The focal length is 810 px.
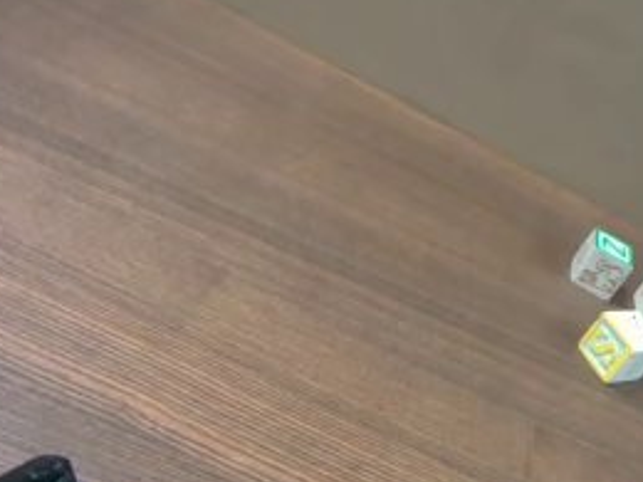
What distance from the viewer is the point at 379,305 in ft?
1.334

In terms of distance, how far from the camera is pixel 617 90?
22.30 inches

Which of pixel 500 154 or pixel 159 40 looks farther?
pixel 500 154

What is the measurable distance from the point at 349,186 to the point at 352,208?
0.074ft

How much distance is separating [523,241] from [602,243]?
0.052 meters

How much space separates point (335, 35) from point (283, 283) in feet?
0.915

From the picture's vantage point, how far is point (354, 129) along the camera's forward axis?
1.788 ft

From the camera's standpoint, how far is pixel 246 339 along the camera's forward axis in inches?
13.91

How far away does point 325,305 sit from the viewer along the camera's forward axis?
1.282ft

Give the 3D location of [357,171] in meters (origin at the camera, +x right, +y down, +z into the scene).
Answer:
(0.024, -0.043, 0.504)

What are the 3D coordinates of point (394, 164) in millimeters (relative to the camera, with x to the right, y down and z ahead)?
(49, -51, 530)

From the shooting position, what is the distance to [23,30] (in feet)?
1.566

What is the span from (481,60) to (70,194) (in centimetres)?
32.4

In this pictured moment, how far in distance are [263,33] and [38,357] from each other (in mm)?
360

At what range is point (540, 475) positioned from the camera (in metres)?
0.352

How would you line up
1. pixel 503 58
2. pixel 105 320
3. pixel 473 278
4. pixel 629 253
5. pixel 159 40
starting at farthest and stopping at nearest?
1. pixel 503 58
2. pixel 159 40
3. pixel 629 253
4. pixel 473 278
5. pixel 105 320

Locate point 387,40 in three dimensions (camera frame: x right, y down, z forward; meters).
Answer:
(0.050, -0.150, 0.599)

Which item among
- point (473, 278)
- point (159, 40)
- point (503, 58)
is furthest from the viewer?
point (503, 58)

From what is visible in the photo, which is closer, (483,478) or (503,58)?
(483,478)

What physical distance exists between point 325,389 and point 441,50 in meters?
0.329

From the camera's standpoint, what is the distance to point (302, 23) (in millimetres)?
611

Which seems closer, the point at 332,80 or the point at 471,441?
the point at 471,441

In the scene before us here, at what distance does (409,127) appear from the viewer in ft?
1.915
